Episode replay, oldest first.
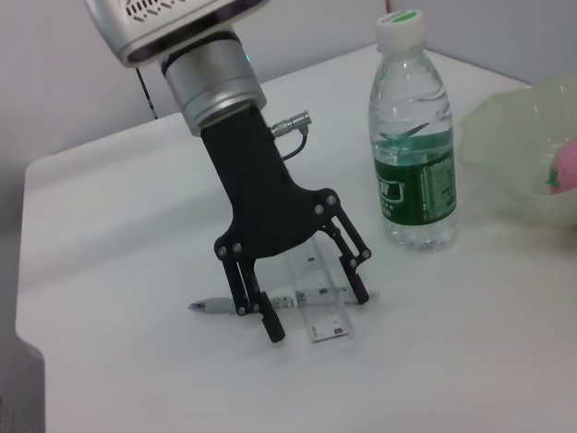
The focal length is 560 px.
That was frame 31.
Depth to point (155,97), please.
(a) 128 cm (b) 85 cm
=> (b) 85 cm
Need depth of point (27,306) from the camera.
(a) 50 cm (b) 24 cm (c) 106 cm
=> (a) 50 cm
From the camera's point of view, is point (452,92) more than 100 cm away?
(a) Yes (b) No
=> (b) No
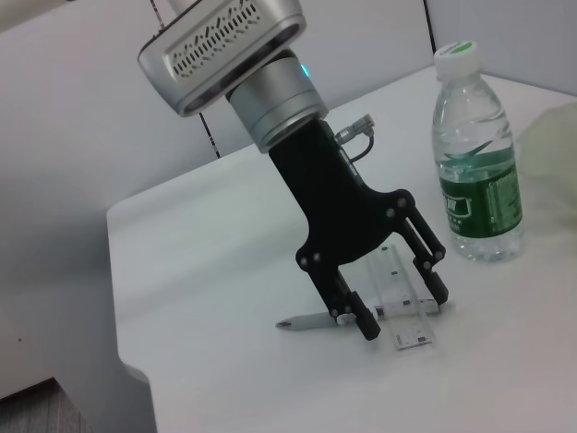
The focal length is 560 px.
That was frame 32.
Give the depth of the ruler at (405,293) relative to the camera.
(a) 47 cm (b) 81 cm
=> (a) 47 cm
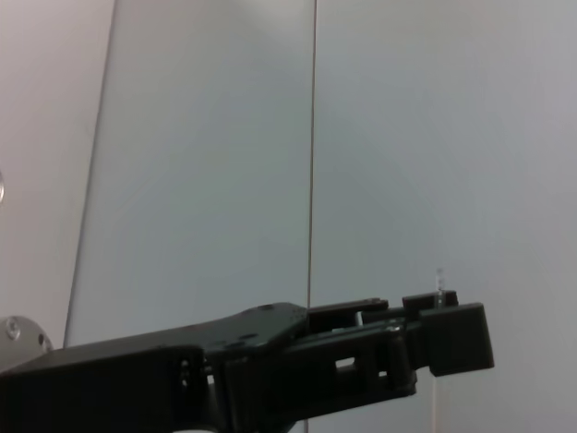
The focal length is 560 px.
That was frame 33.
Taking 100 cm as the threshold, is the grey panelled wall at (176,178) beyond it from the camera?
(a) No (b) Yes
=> (a) No
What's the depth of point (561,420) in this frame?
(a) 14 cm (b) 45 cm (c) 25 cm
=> (b) 45 cm
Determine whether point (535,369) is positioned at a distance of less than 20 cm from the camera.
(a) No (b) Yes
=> (a) No
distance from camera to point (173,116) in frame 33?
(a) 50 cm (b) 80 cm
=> (b) 80 cm
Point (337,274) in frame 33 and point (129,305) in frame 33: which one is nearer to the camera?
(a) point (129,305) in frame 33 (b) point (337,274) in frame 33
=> (b) point (337,274) in frame 33
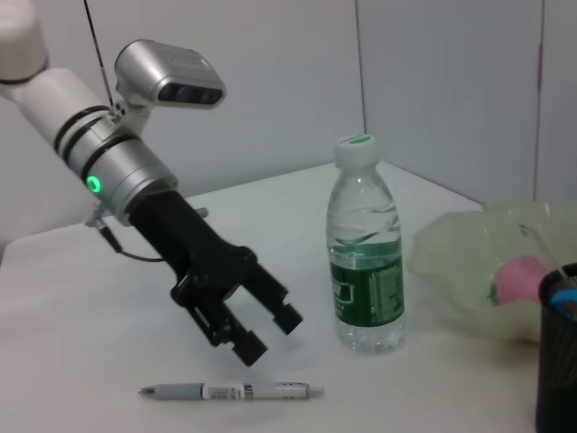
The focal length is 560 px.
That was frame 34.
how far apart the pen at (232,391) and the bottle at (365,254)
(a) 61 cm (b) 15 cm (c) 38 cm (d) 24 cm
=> (b) 15 cm
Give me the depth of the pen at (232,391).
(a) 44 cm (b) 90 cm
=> (a) 44 cm
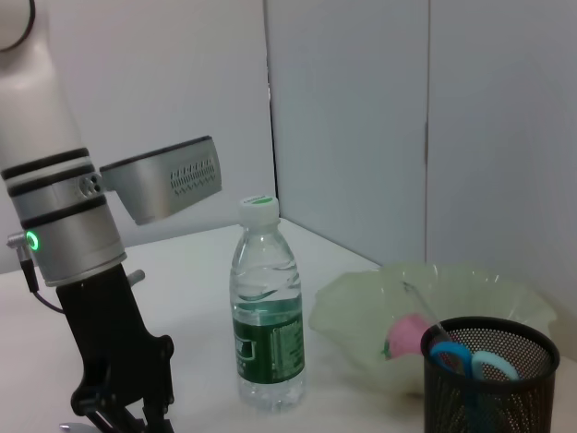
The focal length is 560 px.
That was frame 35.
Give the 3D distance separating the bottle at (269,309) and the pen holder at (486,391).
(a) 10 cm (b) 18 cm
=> (b) 18 cm
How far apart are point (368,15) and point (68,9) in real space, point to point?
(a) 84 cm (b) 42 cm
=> (b) 42 cm
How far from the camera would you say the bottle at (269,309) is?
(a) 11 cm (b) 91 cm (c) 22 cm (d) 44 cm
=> (d) 44 cm
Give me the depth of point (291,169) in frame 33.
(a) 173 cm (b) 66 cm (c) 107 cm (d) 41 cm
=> (b) 66 cm
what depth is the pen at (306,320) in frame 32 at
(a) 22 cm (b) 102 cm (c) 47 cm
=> (c) 47 cm
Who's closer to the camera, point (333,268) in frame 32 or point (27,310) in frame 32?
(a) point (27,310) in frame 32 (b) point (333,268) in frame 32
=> (b) point (333,268) in frame 32
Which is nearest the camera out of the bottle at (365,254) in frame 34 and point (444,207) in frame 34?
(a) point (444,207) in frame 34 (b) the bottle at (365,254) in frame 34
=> (b) the bottle at (365,254) in frame 34
